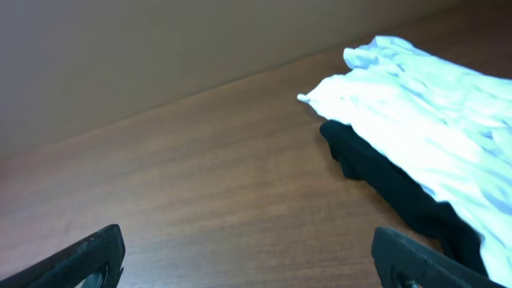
If the picture stays fixed, which way must the frame move to put the T-shirt at 416,104 in the centre, right or left?
[a] left
[b] right
-> b
To hide the part of the T-shirt at 416,104, which half of the photo should you cover, the right or left?
[a] right
[b] left
-> a
